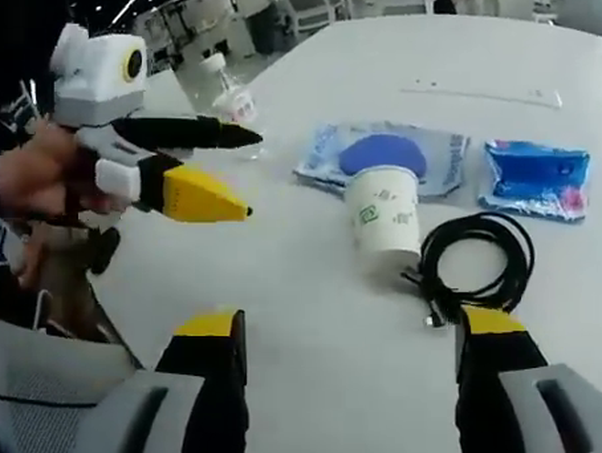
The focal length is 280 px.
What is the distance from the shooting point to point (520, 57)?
1.228 ft

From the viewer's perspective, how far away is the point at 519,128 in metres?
0.278

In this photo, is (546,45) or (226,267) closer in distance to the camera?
(226,267)

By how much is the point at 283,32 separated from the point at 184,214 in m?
3.629

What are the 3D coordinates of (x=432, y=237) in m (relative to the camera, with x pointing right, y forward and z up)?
(0.123, 0.243, -0.012)

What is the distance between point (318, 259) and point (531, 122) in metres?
0.347

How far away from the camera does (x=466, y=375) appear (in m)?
0.071

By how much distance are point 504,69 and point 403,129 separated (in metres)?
0.302

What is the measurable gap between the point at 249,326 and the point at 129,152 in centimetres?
19.7

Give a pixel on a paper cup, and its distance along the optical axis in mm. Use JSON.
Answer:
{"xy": [386, 211], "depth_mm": 220}

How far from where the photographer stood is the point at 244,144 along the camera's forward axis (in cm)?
25.5

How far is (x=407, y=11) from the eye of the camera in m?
1.639

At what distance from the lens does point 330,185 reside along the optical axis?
328 millimetres

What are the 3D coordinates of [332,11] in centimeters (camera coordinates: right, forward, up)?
(22.0, 213.5, 207.9)

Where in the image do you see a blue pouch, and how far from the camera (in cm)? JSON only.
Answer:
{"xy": [536, 174], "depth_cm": 21.0}

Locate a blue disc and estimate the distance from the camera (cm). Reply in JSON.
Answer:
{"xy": [381, 156], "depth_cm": 31.9}

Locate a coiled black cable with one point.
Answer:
(475, 259)

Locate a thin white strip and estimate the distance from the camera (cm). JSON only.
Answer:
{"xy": [483, 93], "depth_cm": 34.4}

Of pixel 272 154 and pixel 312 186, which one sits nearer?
pixel 312 186

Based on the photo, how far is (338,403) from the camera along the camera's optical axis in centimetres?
19.4

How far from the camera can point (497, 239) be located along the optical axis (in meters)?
0.212

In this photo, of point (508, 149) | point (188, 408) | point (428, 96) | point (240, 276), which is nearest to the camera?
point (188, 408)

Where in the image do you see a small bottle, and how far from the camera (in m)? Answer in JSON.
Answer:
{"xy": [231, 102], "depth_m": 0.359}
